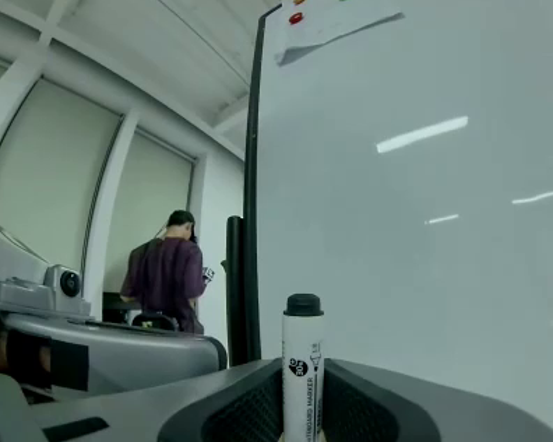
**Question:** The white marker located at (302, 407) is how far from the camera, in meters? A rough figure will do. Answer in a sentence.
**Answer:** The white marker located at (302, 407) sits 0.07 m from the camera.

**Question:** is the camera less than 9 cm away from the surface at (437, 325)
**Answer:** no

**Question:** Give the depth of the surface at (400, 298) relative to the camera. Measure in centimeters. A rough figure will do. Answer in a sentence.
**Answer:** The camera sees the surface at (400, 298) at a depth of 14 cm.

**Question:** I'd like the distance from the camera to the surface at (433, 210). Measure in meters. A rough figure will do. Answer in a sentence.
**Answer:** The surface at (433, 210) is at a depth of 0.14 m.

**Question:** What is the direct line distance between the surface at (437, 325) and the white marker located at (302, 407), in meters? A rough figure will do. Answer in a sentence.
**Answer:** The estimated distance from the white marker located at (302, 407) to the surface at (437, 325) is 0.12 m.

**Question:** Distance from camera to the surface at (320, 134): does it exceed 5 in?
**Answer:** yes

